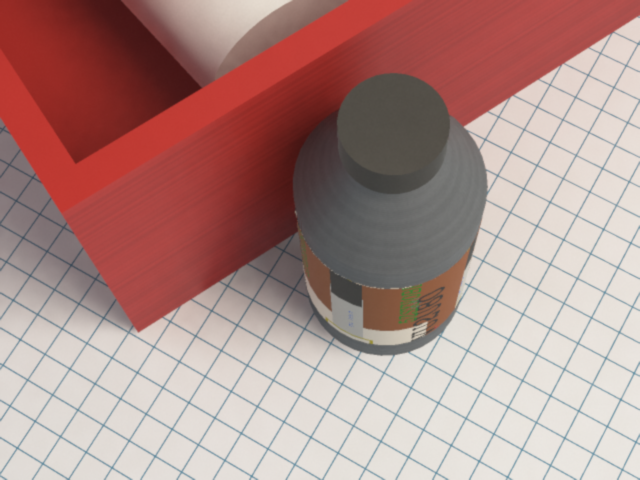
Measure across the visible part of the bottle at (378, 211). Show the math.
Actual span ≈ 5.6 cm
Edges: (293, 190), (477, 236)
Apparent span = √((477 - 293)² + (236 - 190)²) = 190 px
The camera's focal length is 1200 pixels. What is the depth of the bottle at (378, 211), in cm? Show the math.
Depth = focal length × actual span / apparent span = 1200 × 5.6 / 190 = 35.4 cm
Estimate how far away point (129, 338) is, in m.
0.44
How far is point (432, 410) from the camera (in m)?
0.42
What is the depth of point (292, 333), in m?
0.44
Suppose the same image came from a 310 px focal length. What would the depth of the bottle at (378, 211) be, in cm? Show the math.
Depth = focal length × actual span / apparent span = 310 × 5.6 / 190 = 9.1 cm
